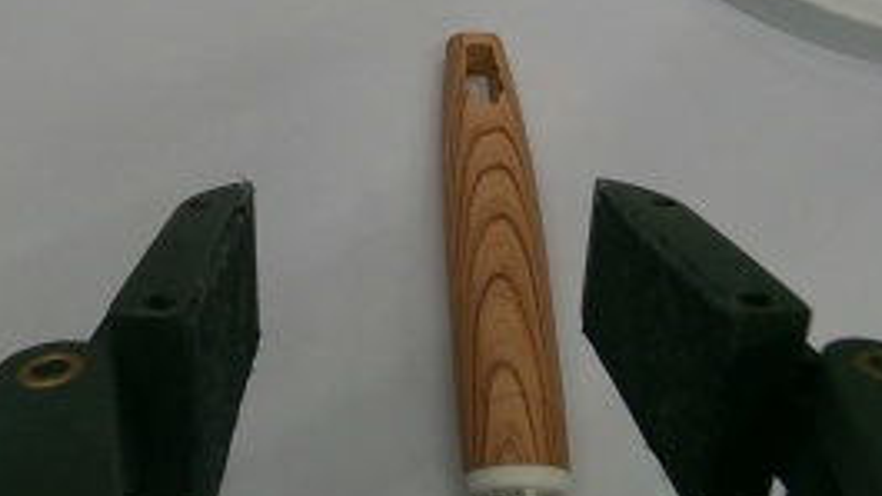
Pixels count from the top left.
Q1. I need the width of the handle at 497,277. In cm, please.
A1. around 2.0 cm

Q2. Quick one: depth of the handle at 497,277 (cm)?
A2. around 15.0 cm

